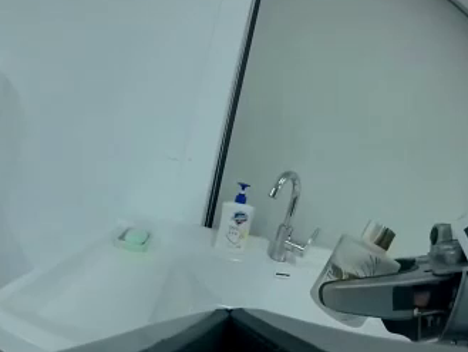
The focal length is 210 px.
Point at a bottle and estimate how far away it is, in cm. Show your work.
Location: (236, 220)
Endpoints: (229, 249), (243, 182)
Apparent size = √((243 - 229)² + (249 - 182)²) = 68 px
Real size ≈ 19.4 cm
Distance from the camera = focal length × real size / apparent size = 210 × 19.4 / 68 = 59.9 cm
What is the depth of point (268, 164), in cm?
81.3
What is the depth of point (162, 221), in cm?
66.1
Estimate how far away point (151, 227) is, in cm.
64.2
